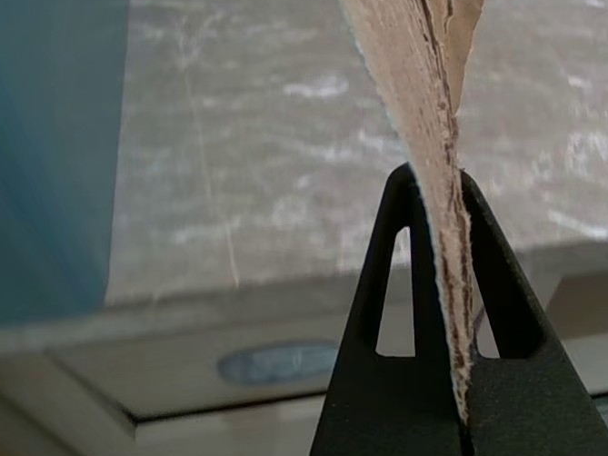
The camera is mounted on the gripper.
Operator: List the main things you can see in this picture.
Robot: A black gripper, a piece of torn brown material like cardboard, a mottled gray surface, a blue object, and a pale front with an oval patch below the surface.
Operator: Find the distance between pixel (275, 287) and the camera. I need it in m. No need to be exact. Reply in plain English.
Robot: The z-distance from the camera to pixel (275, 287) is 0.31 meters.
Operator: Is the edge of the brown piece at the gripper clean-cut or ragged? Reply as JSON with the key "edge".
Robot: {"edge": "ragged"}
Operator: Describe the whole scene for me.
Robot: A black gripper with slotted fingers reaches up from the bottom of the view, with a ragged brown strip that looks like cardboard between its fingers. Behind it is a gray, white-streaked surface with a blurry blue object at the left. Below the edge of that surface is a pale front with a bluish-gray oval on it.
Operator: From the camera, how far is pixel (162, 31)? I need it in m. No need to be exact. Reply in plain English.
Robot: Along the camera's viewing axis, pixel (162, 31) is 0.43 meters out.
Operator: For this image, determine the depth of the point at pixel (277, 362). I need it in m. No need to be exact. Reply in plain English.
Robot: The distance between the lens and the point at pixel (277, 362) is 0.49 meters.
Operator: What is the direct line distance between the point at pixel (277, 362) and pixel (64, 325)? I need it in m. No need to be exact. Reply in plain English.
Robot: In the real scene, the point at pixel (277, 362) and pixel (64, 325) are separated by 0.22 meters, point to point.
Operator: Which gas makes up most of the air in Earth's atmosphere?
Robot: Nitrogen
